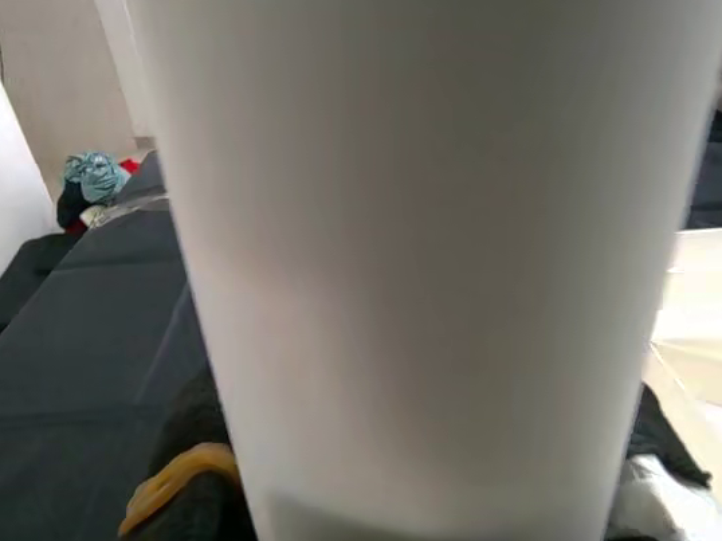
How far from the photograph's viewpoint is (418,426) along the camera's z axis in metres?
0.057

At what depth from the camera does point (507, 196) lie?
4.6cm

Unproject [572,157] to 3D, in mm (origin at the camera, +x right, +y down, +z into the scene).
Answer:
(18, -9, 45)

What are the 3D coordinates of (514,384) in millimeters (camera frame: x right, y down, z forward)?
(16, 12, 55)

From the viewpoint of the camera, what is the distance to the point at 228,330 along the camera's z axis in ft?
0.196

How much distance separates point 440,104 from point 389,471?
1.57 inches

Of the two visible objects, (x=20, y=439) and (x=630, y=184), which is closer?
(x=630, y=184)

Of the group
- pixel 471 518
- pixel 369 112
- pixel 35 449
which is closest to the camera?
pixel 369 112

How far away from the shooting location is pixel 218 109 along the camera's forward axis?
0.046 m

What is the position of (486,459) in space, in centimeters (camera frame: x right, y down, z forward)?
(1.4, 2.1, 5.9)

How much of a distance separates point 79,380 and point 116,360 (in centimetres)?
2.8

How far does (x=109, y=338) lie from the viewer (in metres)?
0.419

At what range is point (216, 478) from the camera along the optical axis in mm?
71

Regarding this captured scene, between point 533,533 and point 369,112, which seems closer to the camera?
point 369,112

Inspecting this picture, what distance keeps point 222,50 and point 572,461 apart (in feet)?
0.187

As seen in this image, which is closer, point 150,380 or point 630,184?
point 630,184

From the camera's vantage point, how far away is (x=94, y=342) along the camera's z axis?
41.5 cm

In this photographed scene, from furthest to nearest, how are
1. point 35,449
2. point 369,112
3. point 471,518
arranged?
point 35,449 > point 471,518 > point 369,112

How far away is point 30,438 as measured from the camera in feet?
1.102

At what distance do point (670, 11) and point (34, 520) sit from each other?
0.350m

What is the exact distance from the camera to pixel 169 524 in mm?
68
